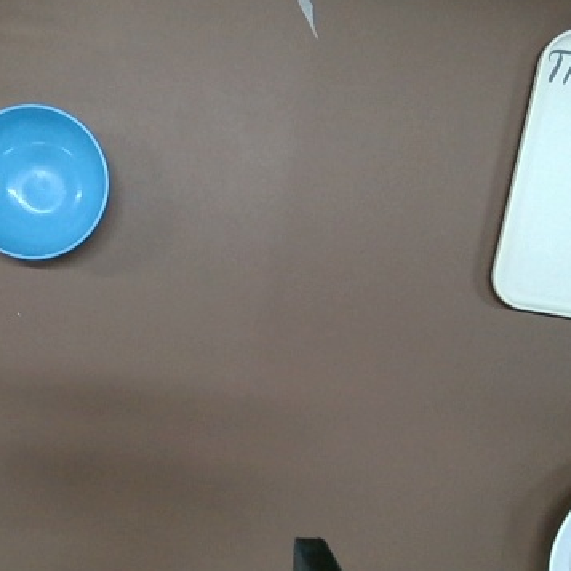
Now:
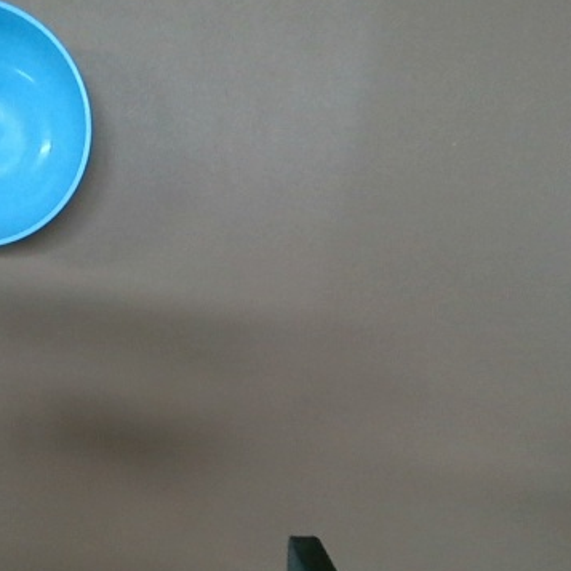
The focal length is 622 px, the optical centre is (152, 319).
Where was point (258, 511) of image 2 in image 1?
[227, 450]
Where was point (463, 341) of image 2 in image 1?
[367, 325]
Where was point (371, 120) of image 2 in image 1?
[294, 175]
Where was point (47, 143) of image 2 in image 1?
[79, 192]
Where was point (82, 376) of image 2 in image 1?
[102, 351]
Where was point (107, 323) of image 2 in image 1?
[119, 314]
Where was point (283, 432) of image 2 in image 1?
[244, 391]
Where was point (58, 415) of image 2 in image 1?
[85, 379]
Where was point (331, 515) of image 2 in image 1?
[281, 454]
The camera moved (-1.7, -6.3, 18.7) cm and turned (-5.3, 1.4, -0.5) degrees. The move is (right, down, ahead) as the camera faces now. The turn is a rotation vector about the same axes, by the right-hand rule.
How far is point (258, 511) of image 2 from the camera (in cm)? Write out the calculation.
Match in image 1: (227, 450)
Lens distortion: small
With the camera's turn undone = (227, 450) rotated by (5.3, -1.4, 0.5) degrees = (210, 391)
Shift in y = 391 - 511 = -120 px
Pixels from centre = 391 - 319 = 72 px
Depth = (focal length × move down - pixels from centre × move ahead) / shift = (622 × (-6.3) - 72 × 18.7) / (-120) = (-3918.6 - 1346.4) / (-120) = -5265 / (-120) = 43.9 cm
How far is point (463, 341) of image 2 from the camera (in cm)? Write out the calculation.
Match in image 1: (367, 325)
Lens distortion: small
With the camera's turn undone = (367, 325) rotated by (5.3, -1.4, 0.5) degrees = (351, 269)
Shift in x = 351 - 463 = -112 px
Pixels from centre = 351 - 152 = 199 px
Depth = (focal length × move right - pixels from centre × move ahead) / shift = (622 × (-1.7) - 199 × 18.7) / (-112) = (-1057.4 - 3721.3) / (-112) = -4778.7 / (-112) = 42.7 cm
